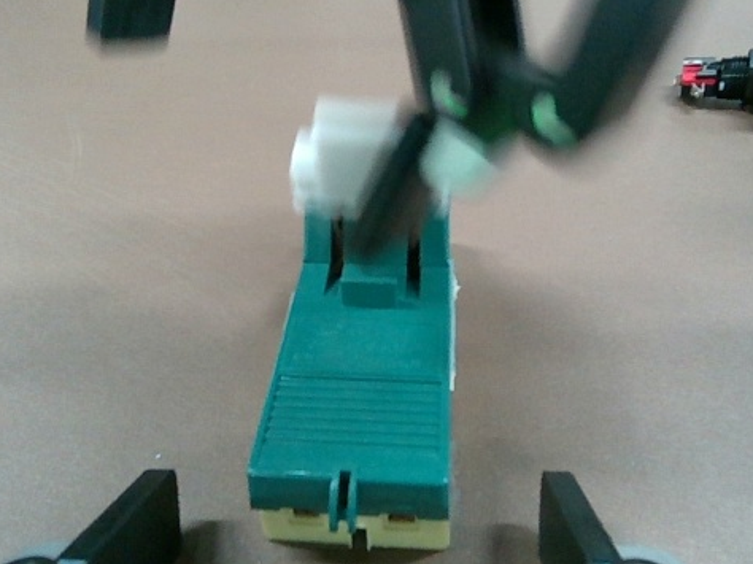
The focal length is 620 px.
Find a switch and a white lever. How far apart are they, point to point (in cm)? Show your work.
Switch: at (358, 402), depth: about 14.0 cm
White lever: at (342, 159), depth: about 14.7 cm
Difference in the image plane: about 5.7 cm
Depth difference = 14.7 - 14.0 = 0.7 cm
Straight-line distance = sqrt(difference in the image plane^2 + depth difference^2) = sqrt(5.7^2 + 0.7^2) = 5.7 cm
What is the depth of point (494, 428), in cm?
17.2
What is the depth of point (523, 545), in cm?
14.6
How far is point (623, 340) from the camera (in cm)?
19.8
